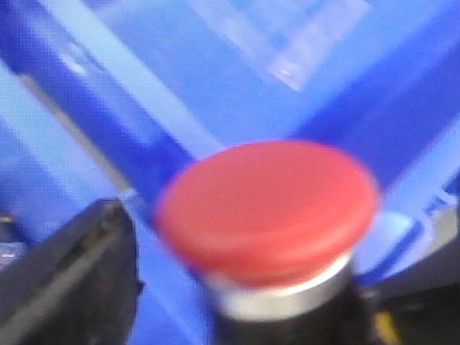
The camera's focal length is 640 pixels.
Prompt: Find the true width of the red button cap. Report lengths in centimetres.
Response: 4.4

